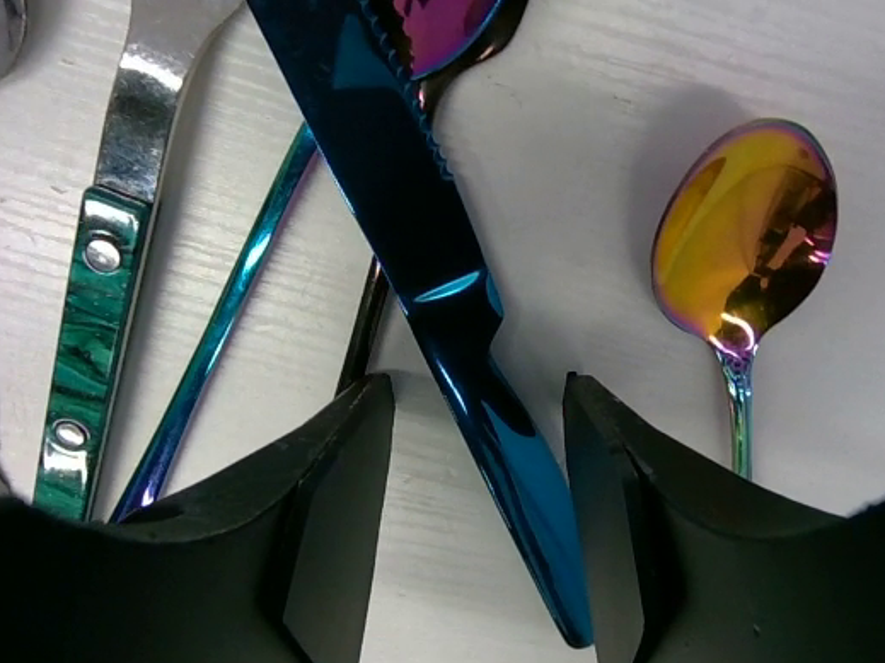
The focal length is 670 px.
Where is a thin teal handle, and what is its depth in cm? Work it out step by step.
Position in the image: (115, 220)
Edges: (58, 348), (122, 360)
Size in pixels = sqrt((122 - 58)^2 + (360 - 348)^2) = 65 px
Actual size ≈ 1.3 cm
Depth = focal length * actual size / size in pixels = 670 * 1.3 / 65 = 13.4 cm
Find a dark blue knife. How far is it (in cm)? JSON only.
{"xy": [323, 28], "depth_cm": 11.0}
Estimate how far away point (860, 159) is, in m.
0.128
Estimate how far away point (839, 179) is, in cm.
12.9
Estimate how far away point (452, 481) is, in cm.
16.1
